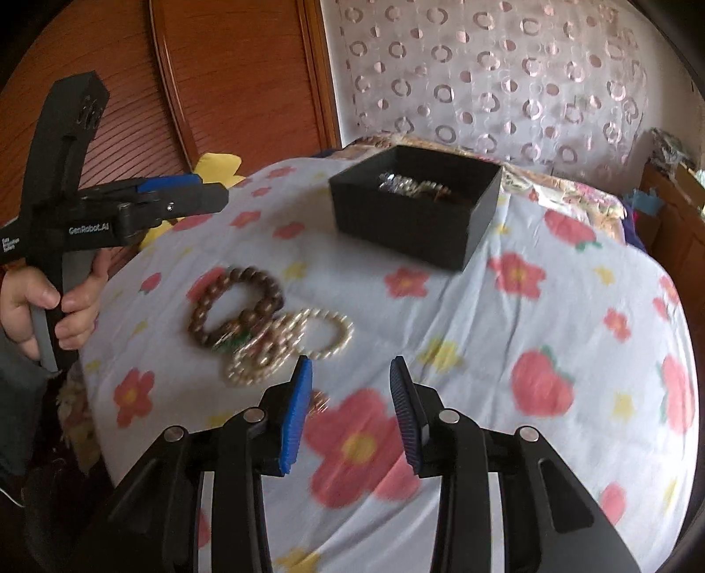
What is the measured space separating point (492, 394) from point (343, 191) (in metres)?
0.188

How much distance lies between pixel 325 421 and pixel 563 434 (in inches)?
5.55

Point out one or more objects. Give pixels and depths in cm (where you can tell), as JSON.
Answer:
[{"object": "brown wooden bead bracelet", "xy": [238, 304]}, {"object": "small ring", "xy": [318, 405]}, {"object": "pearl bracelet", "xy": [299, 344]}, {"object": "black open box", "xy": [418, 205], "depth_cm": 17.9}]

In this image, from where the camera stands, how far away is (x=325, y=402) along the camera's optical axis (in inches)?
5.70

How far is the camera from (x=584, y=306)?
0.528ft

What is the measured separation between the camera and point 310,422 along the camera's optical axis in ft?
0.451

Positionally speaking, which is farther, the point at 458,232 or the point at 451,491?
the point at 458,232

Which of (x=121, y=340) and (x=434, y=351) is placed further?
(x=121, y=340)

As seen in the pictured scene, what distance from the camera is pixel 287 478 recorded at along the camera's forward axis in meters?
0.116

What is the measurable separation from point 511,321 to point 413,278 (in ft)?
0.267

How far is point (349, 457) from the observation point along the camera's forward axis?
12.2cm

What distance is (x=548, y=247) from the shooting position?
0.213 m

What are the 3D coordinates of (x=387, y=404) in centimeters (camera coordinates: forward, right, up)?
(14.0, 2.0, -5.9)

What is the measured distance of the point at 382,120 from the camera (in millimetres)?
1820

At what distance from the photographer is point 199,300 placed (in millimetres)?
204

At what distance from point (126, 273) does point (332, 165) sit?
1.159 feet

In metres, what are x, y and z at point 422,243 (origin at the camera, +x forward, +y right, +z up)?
(0.202, 0.055, 0.041)

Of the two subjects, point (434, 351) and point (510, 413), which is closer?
point (510, 413)
